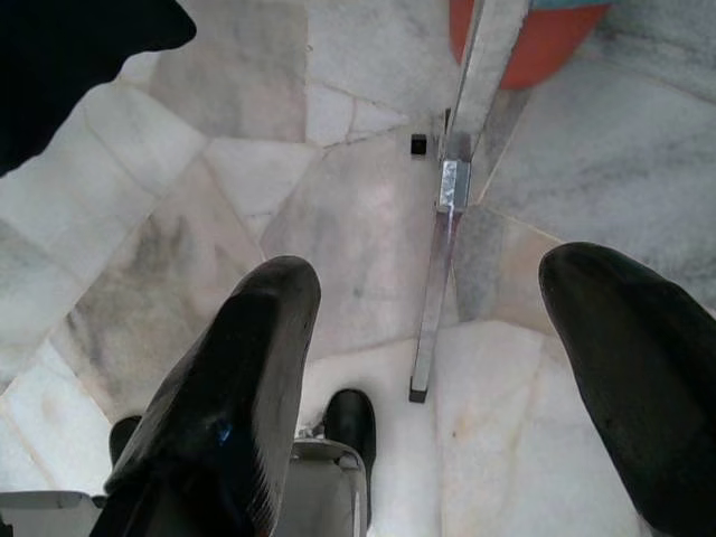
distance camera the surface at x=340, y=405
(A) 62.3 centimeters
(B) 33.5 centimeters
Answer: A
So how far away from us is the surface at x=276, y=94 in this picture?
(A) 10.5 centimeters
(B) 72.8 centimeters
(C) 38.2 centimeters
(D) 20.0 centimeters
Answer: B
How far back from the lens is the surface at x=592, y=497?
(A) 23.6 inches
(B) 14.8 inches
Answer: A
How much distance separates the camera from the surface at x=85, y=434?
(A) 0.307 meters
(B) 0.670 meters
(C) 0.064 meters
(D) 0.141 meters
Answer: B
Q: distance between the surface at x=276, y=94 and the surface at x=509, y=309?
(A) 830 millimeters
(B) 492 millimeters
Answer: B
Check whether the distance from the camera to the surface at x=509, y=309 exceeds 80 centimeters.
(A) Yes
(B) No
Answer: B
